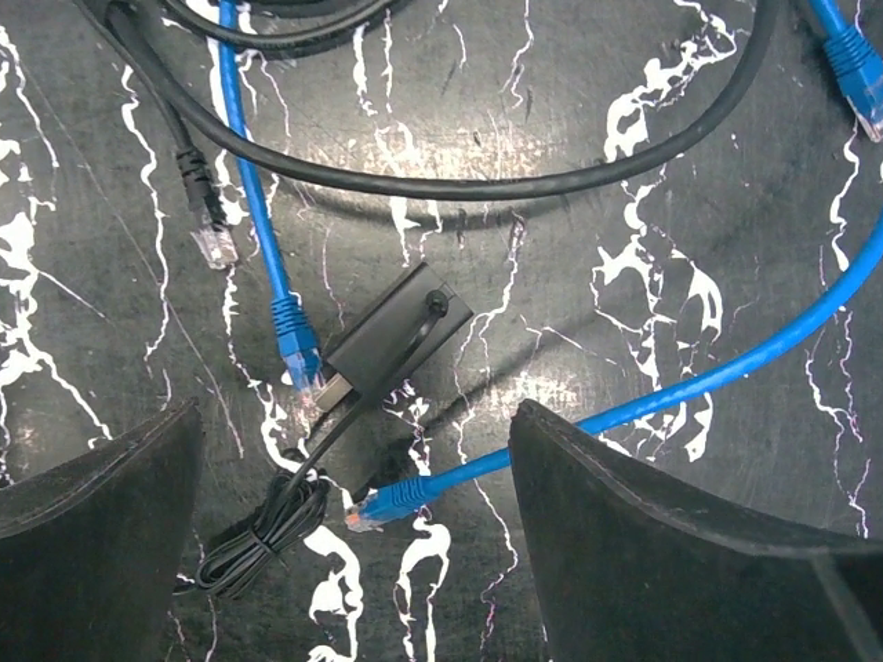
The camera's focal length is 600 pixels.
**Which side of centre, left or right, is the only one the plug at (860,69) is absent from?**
left

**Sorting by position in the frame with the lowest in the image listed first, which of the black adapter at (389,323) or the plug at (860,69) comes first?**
the black adapter

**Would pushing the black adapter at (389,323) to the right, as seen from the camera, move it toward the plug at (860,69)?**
yes

